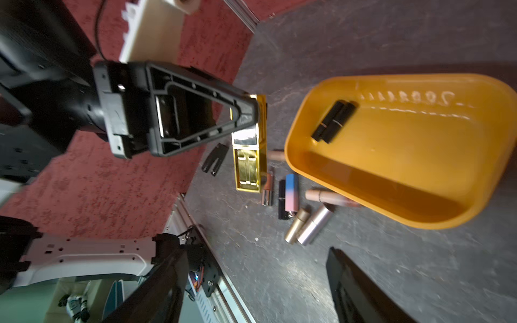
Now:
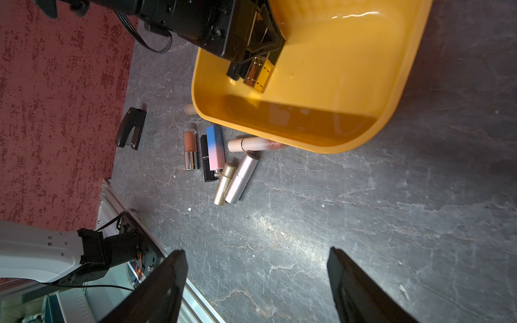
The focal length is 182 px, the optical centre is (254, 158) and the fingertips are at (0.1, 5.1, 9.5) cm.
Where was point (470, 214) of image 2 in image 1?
out of view
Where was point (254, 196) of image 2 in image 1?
[324, 243]
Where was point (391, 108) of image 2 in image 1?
[479, 204]
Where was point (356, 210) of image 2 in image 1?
[436, 285]
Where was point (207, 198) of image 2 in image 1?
[276, 234]
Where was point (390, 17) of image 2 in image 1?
[478, 124]
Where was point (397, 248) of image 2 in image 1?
out of view
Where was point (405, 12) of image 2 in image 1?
[493, 124]
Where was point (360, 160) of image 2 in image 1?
[442, 237]
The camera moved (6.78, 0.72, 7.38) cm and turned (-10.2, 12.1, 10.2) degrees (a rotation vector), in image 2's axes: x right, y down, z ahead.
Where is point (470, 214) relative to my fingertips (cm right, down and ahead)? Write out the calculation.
Same point in image 1: out of view, so can't triangulate
Depth ≈ 15.0 cm
Right of the camera ≈ 17.9 cm
Down from the camera ≈ 4.4 cm
From the fingertips = (right, down, depth) - fingertips = (17.9, 4.4, 15.0) - (0.1, 5.1, 9.5) = (17.8, -0.7, 5.5) cm
Between the fingers? no
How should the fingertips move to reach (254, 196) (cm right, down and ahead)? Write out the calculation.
Same point in image 1: (324, 243)
Lens distortion: small
Without the rotation = (324, 243) rotated by (10.2, -12.1, -10.2) degrees = (290, 194)
Shift in x = 290 - 254 = 36 px
Pixels from centre = 290 - 254 = 36 px
Depth = (focal length * move right - pixels from centre * move ahead) / shift = (182 * 6.78 - 36 * 7.38) / 36 = (1233.96 - 265.68) / 36 = 968.28 / 36 = 26.9 cm
Right of the camera ≈ -0.1 cm
Down from the camera ≈ 5.2 cm
From the fingertips = (right, down, depth) - fingertips = (-0.1, 5.2, 26.9) - (0.1, 5.1, 9.5) = (-0.2, 0.1, 17.4) cm
Between the fingers? no
